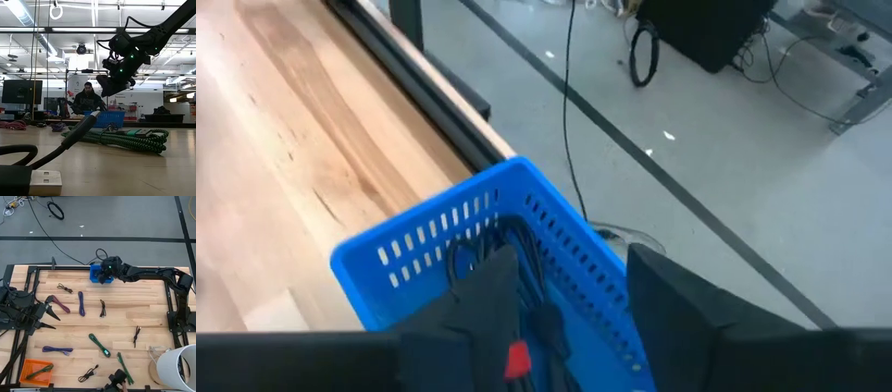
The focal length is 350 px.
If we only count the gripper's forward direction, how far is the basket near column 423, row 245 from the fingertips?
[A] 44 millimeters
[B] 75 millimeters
B

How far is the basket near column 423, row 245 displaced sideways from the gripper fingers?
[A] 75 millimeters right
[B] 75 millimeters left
B

